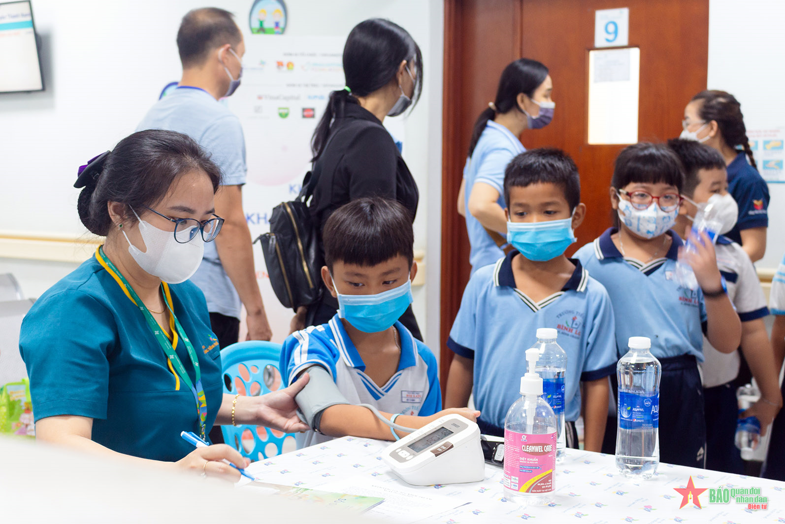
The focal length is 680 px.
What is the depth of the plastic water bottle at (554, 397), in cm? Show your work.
Edges: (539, 328), (562, 460)
Real span ≈ 25.4 cm
Span in the image = √((562 − 539)² + (460 − 328)²) = 134 px
Depth = focal length × real span / span in the image = 680 × 25.4 / 134 = 128.9 cm
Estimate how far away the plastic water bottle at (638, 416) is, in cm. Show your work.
Edges: (639, 336), (637, 476)
Real span ≈ 25.1 cm
Span in the image = √((639 − 637)² + (476 − 336)²) = 140 px
Depth = focal length × real span / span in the image = 680 × 25.1 / 140 = 121.9 cm
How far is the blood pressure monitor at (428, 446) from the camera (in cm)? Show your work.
Edges: (382, 454), (483, 454)
Real span ≈ 17.2 cm
Span in the image = 483 − 382 = 101 px
Depth = focal length × real span / span in the image = 680 × 17.2 / 101 = 115.8 cm
